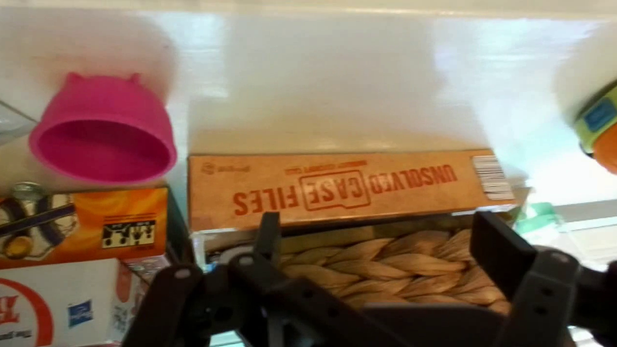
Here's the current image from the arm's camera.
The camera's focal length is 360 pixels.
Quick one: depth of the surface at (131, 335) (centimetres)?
8.5

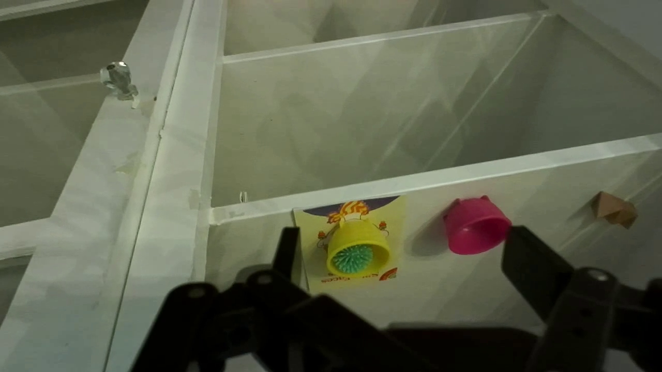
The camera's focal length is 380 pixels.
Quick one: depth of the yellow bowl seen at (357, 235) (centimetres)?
32.9

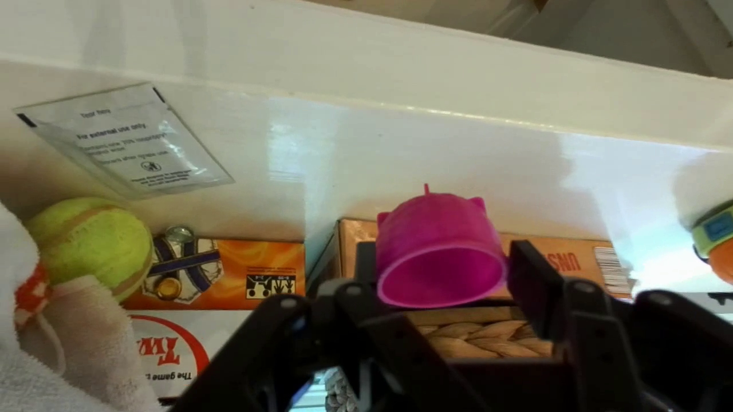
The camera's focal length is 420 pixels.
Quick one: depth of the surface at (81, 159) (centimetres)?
21.0

